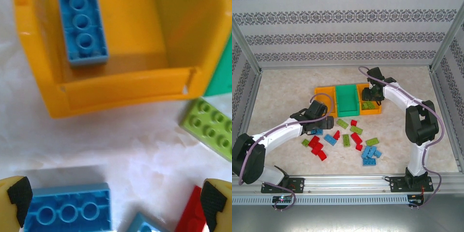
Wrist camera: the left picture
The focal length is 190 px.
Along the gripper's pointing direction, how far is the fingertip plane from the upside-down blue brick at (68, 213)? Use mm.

The upside-down blue brick at (68, 213): 27 millimetres.

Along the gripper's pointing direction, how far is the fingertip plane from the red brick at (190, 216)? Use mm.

The red brick at (190, 216): 40 millimetres.

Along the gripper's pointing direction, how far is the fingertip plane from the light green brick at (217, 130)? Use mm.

The light green brick at (217, 130): 82 millimetres.

